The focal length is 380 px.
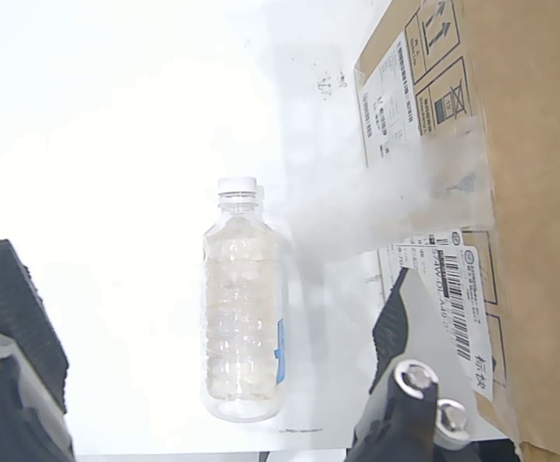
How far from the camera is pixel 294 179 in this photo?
0.324m

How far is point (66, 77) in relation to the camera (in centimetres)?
30.6

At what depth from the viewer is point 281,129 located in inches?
12.73

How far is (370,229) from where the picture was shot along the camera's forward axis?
0.318m

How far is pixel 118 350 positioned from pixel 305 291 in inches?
6.87

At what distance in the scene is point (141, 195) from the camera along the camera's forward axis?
0.313m

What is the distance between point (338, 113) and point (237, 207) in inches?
4.75

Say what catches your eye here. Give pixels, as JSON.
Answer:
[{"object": "bottle", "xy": [243, 342]}]

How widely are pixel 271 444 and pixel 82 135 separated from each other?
0.322 metres

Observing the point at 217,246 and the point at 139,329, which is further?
the point at 139,329

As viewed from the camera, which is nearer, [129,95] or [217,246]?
[217,246]

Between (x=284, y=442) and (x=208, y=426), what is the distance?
0.225ft

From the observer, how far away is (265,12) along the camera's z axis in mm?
321

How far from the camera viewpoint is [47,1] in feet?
0.995

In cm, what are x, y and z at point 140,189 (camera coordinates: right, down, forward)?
(-12.0, -3.7, 31.2)

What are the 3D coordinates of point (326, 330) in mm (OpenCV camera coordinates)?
(40, 86, 327)

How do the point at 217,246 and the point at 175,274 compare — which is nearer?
the point at 217,246

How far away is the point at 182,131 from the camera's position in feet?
1.036
